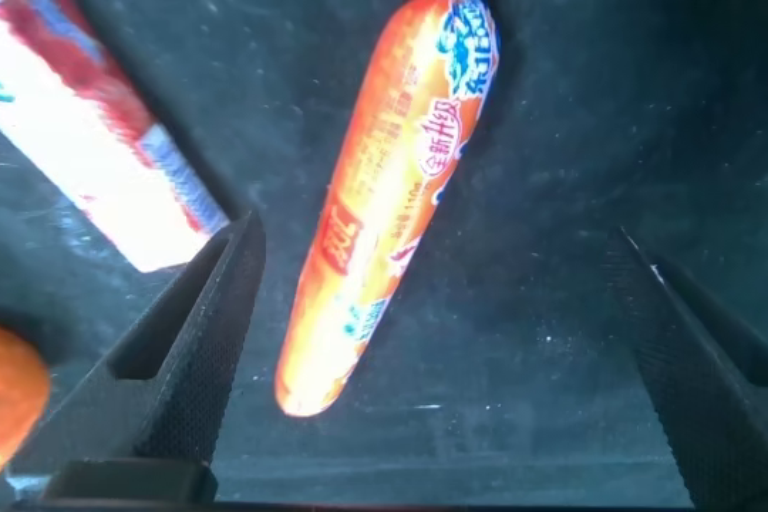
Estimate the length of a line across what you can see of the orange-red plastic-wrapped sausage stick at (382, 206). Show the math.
Actual span ≈ 2.8 cm
Edge pixels: (331, 187), (426, 223)
Span in the image = √((426 - 331)² + (223 - 187)²) = 102 px
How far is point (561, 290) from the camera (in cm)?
17.1
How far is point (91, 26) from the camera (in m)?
0.116
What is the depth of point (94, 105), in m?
0.116
